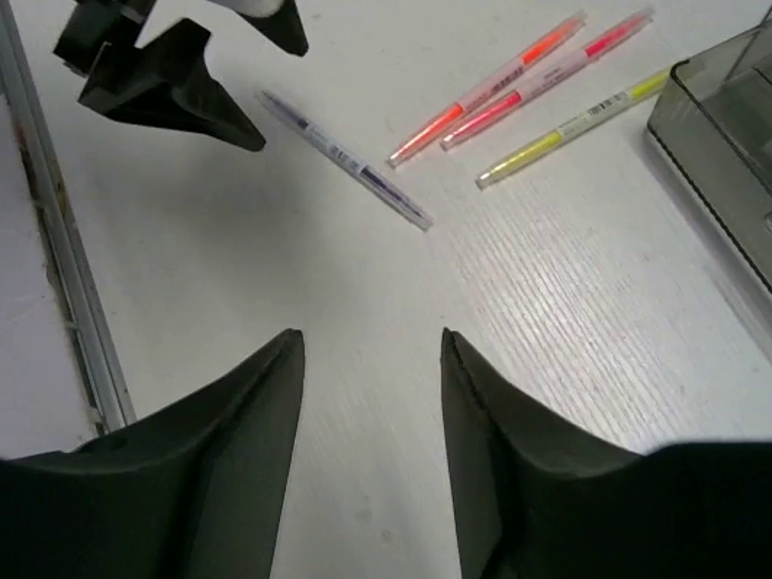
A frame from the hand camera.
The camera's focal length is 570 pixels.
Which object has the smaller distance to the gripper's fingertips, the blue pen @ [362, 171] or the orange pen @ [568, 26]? blue pen
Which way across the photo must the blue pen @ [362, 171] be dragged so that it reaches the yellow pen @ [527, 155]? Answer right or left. right
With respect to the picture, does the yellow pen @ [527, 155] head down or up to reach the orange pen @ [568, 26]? up
